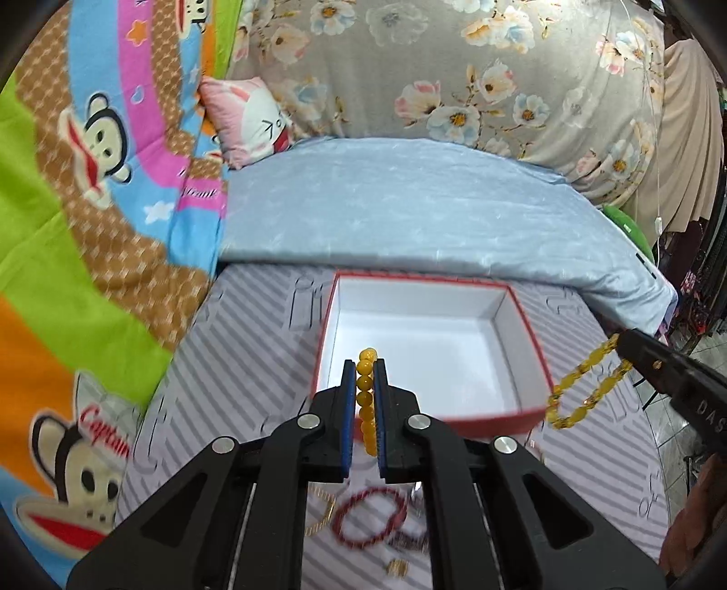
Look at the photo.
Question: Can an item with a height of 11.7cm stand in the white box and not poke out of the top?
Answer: no

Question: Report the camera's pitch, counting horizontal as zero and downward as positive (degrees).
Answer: 41°

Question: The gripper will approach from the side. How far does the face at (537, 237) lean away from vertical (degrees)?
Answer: 89°

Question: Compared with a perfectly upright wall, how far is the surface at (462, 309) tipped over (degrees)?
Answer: 5°

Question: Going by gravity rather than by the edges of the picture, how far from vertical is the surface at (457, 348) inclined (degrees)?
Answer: 89°

